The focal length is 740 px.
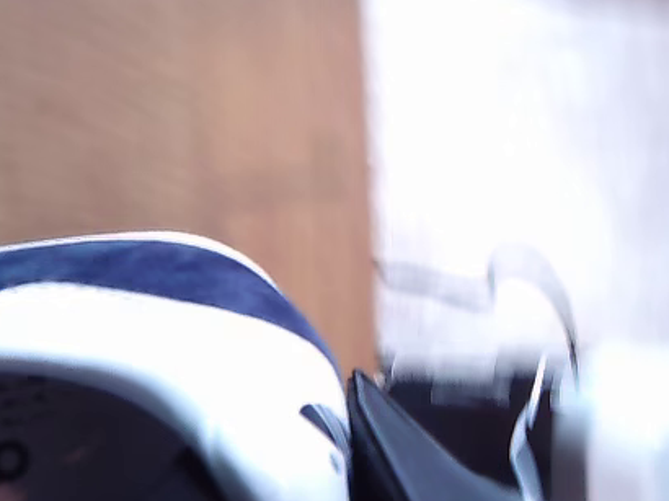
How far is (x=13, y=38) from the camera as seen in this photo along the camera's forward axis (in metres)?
0.21

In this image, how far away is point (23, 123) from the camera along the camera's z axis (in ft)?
0.69

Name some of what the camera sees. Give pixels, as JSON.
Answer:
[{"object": "shoe", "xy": [61, 381]}]

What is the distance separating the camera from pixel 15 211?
212 millimetres

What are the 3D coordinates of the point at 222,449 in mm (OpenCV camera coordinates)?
(-12, 22, 83)

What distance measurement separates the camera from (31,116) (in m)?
0.21

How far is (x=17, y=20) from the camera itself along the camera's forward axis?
0.21 m

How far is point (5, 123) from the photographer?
210 millimetres

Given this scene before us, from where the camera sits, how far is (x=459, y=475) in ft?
0.31

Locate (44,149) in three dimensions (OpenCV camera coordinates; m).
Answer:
(-0.085, -0.030, 0.215)

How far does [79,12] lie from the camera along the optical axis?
217 millimetres

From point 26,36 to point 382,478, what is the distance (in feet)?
0.58
